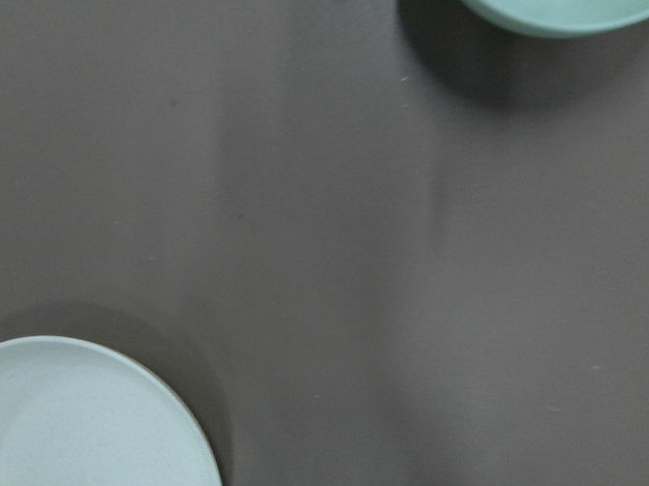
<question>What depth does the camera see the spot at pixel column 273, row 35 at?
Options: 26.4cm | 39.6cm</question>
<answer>26.4cm</answer>
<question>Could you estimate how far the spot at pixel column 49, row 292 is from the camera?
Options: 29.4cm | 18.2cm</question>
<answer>29.4cm</answer>
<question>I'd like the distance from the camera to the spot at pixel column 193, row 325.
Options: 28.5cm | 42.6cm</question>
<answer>28.5cm</answer>
